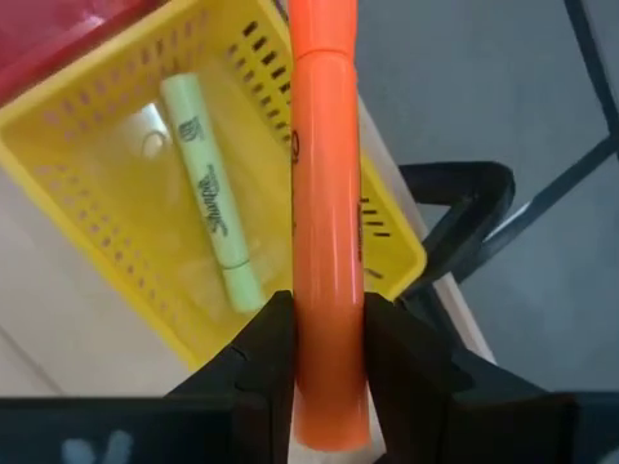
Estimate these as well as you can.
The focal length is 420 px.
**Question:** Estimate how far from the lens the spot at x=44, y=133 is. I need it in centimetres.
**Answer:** 15.3 centimetres.

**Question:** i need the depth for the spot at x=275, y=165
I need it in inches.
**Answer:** 8.8 inches.

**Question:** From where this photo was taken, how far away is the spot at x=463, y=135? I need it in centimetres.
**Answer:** 131.5 centimetres.

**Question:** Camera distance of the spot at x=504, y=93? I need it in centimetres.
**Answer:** 136.3 centimetres.

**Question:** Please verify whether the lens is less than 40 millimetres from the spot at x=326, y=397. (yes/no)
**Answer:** No.

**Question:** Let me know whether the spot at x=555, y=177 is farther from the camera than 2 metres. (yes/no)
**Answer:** No.

